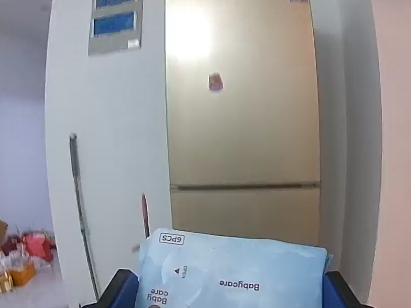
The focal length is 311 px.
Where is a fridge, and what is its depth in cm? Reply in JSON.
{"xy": [242, 109], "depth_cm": 99.6}
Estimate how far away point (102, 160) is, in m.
1.604
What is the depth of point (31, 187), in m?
2.967
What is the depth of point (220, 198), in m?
1.053
